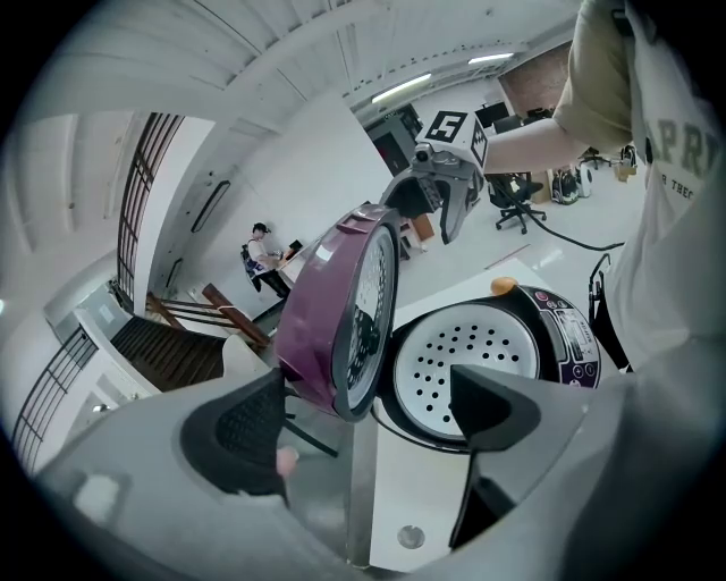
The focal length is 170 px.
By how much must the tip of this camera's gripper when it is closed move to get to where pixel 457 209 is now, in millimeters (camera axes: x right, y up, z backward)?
(101, 144, -68)

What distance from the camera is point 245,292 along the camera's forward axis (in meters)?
3.249

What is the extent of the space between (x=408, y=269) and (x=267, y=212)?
2462 mm

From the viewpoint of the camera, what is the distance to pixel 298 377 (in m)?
0.071

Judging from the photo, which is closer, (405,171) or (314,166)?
(405,171)

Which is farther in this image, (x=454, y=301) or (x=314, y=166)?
(x=314, y=166)

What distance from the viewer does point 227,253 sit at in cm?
277.3

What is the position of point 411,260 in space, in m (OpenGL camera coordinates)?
(0.684, 0.382, -2.480)

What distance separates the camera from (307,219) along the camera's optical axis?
8.549 feet

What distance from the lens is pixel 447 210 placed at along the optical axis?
0.185 metres

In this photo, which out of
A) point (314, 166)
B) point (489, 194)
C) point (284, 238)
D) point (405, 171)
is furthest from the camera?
point (284, 238)

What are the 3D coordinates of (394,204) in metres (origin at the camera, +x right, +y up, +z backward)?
(0.046, 0.130, -0.255)

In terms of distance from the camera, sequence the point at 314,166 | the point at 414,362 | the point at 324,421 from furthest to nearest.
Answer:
the point at 314,166 → the point at 324,421 → the point at 414,362

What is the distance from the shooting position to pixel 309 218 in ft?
8.515

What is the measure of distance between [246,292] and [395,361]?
394.1cm

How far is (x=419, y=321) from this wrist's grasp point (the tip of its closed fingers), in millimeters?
258

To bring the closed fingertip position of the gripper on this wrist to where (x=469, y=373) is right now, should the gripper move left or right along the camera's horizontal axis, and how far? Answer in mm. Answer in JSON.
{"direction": "right", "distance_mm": 40}

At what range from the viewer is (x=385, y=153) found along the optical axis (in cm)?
388.5

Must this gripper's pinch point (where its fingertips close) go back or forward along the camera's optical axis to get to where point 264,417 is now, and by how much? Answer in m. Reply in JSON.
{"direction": "back", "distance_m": 0.057}

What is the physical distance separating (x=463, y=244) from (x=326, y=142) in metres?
2.403

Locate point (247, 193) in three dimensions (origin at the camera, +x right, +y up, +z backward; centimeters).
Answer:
(-194.0, 153.1, -229.2)

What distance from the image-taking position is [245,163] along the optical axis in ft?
6.694

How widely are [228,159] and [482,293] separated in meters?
3.301

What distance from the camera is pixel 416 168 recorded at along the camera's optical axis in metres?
0.225

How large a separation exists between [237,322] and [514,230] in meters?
3.905

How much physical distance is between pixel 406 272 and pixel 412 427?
220.3cm
